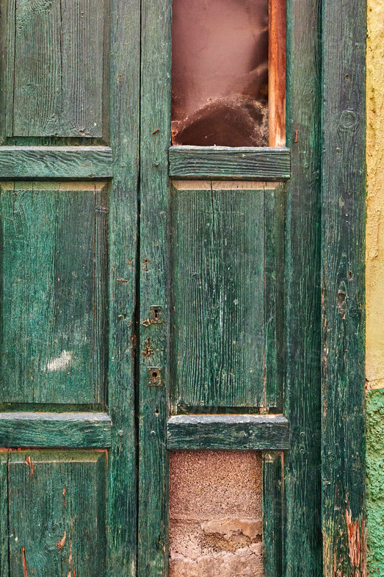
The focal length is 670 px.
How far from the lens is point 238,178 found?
1.99 m

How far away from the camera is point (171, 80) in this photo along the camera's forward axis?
77.4 inches

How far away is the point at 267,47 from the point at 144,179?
571mm

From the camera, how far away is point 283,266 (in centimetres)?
204

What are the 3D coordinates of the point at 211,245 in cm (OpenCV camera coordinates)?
(5, -14, 202)

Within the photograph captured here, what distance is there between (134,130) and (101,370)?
0.73 meters

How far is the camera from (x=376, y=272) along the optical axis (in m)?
1.98

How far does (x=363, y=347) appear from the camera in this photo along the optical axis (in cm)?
201

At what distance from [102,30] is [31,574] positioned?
1.64 m

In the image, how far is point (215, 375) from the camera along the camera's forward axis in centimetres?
206

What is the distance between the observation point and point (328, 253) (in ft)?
6.45

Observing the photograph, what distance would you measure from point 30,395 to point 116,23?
3.76 ft

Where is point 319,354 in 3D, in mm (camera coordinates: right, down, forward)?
(369, 183, 2046)

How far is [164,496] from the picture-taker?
2.09m

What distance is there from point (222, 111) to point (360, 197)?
1.60ft

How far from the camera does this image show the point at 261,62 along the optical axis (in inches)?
79.9

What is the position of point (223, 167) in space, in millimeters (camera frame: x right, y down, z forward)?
(93, -365, 1980)

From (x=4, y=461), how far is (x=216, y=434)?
2.10 ft
